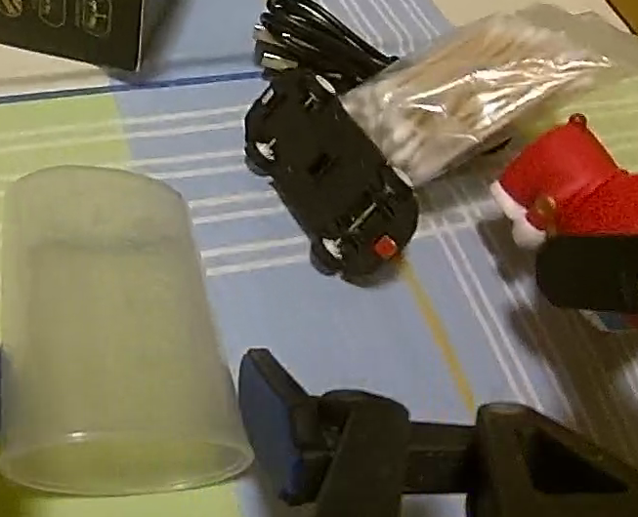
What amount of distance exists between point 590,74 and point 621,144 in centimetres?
7.7

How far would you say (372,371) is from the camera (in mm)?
196

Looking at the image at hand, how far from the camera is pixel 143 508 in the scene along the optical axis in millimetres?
158

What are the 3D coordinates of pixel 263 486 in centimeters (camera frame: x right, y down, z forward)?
(-1.1, 5.5, 16.9)

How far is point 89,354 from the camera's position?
13.4cm

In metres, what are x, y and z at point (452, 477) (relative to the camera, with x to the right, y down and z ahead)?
(0.021, 0.032, 0.103)

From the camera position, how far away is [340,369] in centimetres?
19.3

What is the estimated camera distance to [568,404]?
206 mm

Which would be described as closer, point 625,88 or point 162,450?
point 162,450

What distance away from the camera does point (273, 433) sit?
0.12 m

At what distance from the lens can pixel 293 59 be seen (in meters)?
0.24

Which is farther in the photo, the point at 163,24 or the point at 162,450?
the point at 163,24

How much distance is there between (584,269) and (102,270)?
0.385 feet

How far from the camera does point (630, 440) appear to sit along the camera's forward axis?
0.20m

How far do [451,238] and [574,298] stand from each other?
57 millimetres

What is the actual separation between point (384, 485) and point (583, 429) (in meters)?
0.14

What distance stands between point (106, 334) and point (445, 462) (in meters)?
0.07

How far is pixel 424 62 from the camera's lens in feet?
0.72

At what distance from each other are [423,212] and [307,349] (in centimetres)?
6.5

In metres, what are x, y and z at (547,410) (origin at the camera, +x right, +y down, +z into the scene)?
(0.068, 0.044, 0.203)

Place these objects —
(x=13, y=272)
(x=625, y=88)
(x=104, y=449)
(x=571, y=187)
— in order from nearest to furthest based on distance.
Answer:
(x=104, y=449) < (x=13, y=272) < (x=571, y=187) < (x=625, y=88)

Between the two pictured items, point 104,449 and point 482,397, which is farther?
point 482,397

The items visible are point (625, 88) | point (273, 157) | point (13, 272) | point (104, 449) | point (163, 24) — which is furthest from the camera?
point (625, 88)
